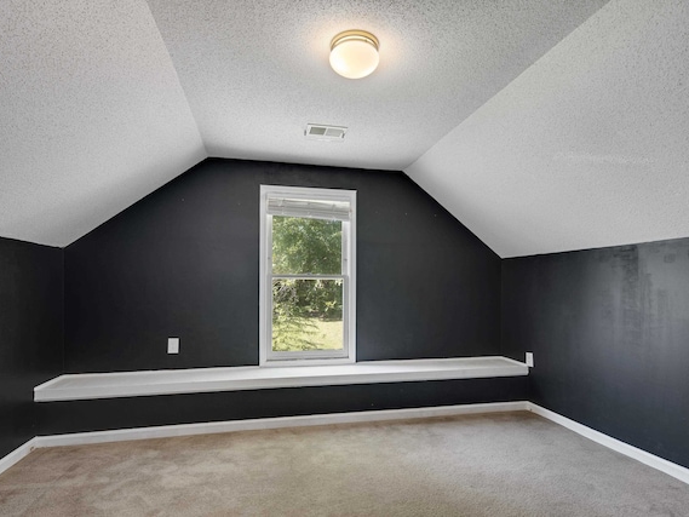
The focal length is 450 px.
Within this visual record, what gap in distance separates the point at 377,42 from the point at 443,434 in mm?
2854

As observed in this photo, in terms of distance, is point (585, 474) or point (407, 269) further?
point (407, 269)

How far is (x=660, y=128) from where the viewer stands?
84.1 inches

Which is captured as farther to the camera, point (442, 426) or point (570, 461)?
point (442, 426)

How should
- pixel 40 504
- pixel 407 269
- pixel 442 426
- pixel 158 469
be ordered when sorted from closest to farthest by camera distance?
pixel 40 504
pixel 158 469
pixel 442 426
pixel 407 269

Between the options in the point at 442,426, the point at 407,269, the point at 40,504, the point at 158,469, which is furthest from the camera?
the point at 407,269

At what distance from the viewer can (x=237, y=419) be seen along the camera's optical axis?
11.8 feet

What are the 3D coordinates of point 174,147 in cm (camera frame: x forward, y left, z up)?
(328, 124, 81)

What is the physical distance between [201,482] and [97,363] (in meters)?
1.65

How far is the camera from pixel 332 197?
4291mm

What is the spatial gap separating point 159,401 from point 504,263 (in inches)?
136

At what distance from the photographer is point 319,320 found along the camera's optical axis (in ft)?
14.1

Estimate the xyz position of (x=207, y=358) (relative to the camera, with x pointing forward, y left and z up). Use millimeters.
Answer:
(3943, 1204, -885)

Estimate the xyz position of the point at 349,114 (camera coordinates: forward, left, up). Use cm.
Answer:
(300, -3, 97)

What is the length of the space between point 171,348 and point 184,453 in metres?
1.01

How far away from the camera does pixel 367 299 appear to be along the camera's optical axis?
4.33m

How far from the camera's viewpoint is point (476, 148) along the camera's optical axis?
324cm

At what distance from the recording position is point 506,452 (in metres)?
3.15

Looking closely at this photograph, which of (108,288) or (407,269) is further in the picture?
(407,269)

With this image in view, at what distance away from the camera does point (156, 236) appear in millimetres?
3892

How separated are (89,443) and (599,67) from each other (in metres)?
4.02

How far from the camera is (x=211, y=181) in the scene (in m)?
4.05

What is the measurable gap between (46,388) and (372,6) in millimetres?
3368
